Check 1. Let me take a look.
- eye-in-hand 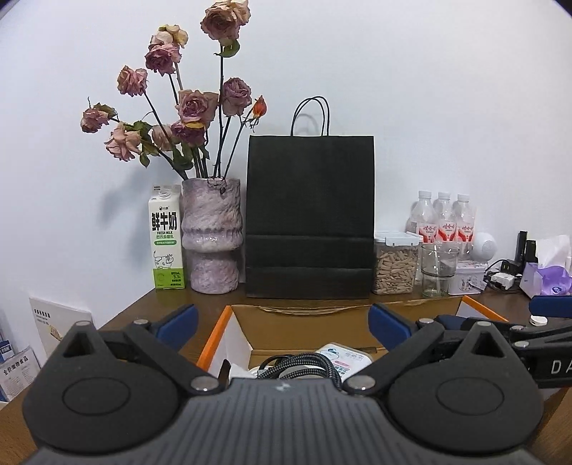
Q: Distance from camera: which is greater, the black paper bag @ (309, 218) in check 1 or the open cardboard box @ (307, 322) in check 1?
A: It's the black paper bag.
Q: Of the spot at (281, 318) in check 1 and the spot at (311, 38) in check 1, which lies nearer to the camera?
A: Closer: the spot at (281, 318) in check 1
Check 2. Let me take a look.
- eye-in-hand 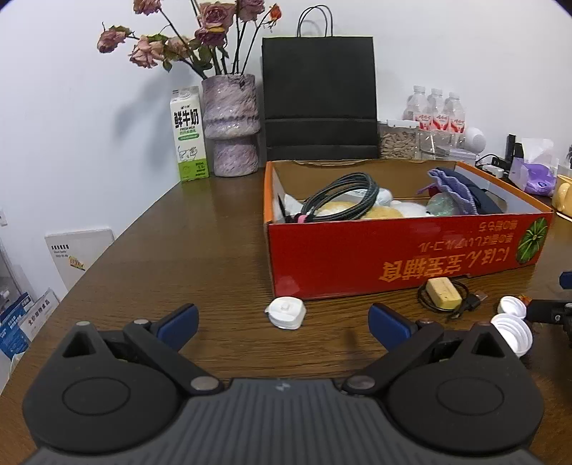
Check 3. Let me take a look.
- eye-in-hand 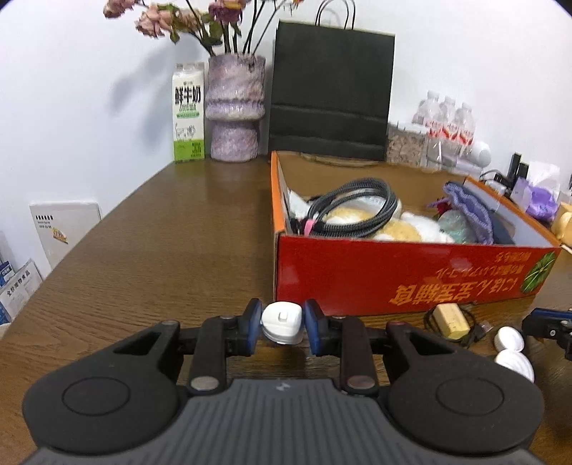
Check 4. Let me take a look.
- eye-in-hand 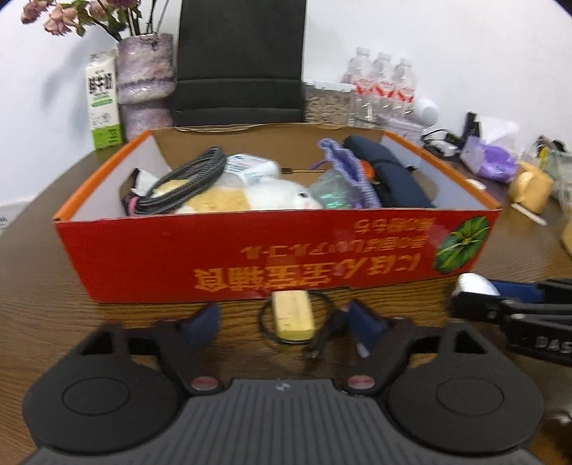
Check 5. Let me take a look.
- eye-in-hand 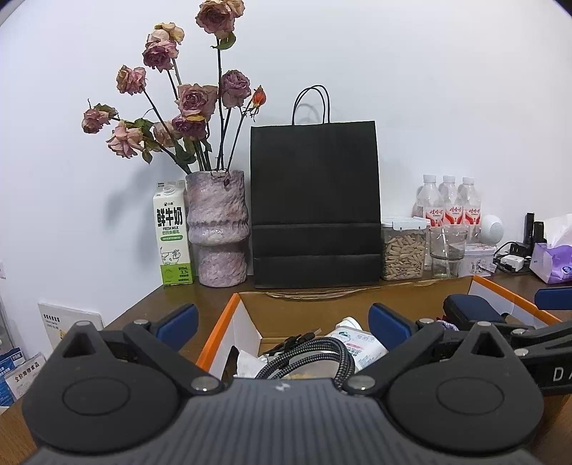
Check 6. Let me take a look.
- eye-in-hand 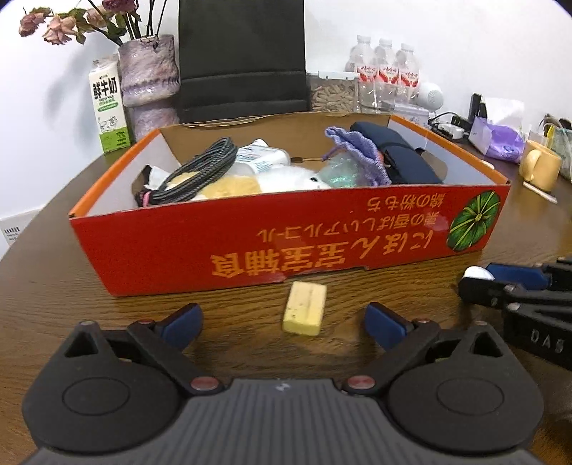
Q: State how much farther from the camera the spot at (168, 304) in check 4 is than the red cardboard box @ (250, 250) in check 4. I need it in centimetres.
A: I'd say 2.2 cm.
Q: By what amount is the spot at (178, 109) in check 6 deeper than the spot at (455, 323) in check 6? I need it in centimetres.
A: 36.4 cm.
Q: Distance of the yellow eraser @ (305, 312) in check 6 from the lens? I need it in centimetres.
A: About 14.8 cm from the camera.
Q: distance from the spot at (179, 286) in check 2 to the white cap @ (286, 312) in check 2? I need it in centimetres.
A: roughly 11.6 cm
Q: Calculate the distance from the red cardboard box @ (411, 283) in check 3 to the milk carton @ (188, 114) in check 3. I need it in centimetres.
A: Just about 55.3 cm.
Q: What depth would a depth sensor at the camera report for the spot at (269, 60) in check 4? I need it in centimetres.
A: 43.3 cm or so.
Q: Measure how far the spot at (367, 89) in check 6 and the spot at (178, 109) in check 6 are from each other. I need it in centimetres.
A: It's about 41.6 cm.
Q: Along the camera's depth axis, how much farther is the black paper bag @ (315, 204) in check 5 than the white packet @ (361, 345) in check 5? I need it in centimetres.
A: That's about 27.6 cm.
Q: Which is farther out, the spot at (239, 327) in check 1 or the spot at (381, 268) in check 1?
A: The spot at (381, 268) in check 1, by depth.
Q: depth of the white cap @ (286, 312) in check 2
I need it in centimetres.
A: Its depth is about 19.3 cm.
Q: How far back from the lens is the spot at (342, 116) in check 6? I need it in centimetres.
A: About 32.9 cm.
